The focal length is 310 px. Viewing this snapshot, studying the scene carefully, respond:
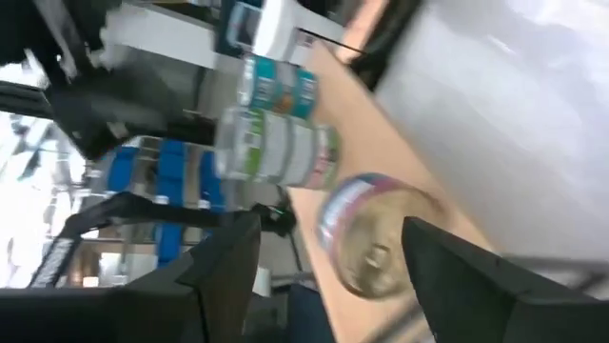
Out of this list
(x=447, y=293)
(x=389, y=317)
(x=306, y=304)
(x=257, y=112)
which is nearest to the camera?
(x=447, y=293)

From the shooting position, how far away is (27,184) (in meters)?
3.227

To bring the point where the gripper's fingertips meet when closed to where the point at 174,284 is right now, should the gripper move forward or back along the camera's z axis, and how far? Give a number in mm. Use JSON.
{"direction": "back", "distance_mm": 51}

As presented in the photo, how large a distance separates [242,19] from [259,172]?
2.425 metres

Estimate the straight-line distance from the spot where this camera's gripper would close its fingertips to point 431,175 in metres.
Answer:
0.159

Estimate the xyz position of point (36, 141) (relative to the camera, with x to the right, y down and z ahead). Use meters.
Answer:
(-2.902, -0.343, 3.284)

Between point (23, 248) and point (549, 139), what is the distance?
4.340 meters

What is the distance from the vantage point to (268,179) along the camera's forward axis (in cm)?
31.2

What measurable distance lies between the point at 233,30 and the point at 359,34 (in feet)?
6.882

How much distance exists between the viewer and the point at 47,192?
3.293 meters

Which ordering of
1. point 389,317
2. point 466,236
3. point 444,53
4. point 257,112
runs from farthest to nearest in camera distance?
point 444,53 > point 257,112 > point 389,317 > point 466,236

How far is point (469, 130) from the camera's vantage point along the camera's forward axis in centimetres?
38.2

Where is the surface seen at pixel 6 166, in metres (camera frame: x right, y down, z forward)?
(-3.098, -0.073, 3.155)

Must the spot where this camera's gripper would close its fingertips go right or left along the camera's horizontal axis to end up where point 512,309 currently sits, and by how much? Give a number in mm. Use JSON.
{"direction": "right", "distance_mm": 29}

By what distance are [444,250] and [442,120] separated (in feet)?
1.267

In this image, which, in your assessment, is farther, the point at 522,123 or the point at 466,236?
the point at 522,123

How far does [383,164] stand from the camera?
0.292 metres

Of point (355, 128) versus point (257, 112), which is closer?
point (257, 112)

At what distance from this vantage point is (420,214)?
21.7cm

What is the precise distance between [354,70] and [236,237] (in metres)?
0.518

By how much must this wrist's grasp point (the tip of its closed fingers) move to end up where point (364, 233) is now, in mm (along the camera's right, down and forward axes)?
(29, 22, 95)

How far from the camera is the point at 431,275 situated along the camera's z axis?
0.280 ft

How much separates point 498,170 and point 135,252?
3669 millimetres

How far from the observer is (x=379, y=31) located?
54.2 centimetres

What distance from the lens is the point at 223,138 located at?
32.7 centimetres

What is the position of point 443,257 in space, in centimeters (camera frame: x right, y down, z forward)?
(3.6, 2.2, 8.0)

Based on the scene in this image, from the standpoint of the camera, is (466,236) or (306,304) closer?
(466,236)
